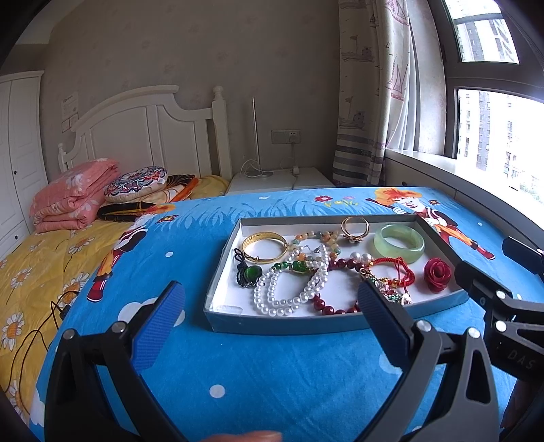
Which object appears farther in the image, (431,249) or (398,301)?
(431,249)

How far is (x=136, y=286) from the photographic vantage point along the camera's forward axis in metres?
0.223

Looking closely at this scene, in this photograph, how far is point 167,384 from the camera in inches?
4.71

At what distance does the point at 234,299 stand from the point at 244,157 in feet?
3.739

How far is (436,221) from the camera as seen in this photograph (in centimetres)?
32.2

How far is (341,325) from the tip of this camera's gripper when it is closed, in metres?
0.084

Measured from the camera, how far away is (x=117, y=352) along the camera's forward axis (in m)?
0.048

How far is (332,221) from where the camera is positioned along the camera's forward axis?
0.978 feet

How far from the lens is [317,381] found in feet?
0.413

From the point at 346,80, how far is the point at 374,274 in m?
1.006

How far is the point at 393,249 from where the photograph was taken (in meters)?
0.232

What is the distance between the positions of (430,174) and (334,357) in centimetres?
64.4

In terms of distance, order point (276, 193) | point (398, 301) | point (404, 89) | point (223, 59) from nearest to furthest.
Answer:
point (398, 301), point (276, 193), point (404, 89), point (223, 59)

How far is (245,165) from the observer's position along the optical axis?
1233 millimetres

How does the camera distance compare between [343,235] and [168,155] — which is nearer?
[343,235]

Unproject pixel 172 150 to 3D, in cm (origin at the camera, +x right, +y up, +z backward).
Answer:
(-61.7, 45.8, -115.4)

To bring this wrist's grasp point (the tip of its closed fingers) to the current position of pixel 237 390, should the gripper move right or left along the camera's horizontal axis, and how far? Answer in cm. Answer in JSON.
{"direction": "left", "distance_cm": 2.6}

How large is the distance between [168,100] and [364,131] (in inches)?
44.42

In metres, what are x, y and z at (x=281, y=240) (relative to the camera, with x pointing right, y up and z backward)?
(0.014, -0.023, -0.291)

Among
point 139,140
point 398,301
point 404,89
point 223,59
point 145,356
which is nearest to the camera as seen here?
point 145,356

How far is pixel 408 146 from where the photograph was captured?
0.760 meters

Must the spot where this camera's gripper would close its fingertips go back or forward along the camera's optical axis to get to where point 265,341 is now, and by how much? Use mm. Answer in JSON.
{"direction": "forward", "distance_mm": 33}

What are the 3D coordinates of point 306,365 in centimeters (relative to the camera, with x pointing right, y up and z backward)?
(2.8, -11.4, -13.9)

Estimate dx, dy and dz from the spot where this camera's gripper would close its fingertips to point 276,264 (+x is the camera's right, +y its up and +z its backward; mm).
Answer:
(6, -11, -104)

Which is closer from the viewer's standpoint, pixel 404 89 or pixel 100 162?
pixel 404 89

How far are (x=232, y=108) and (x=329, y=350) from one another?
1259mm

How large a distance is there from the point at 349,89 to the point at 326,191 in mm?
729
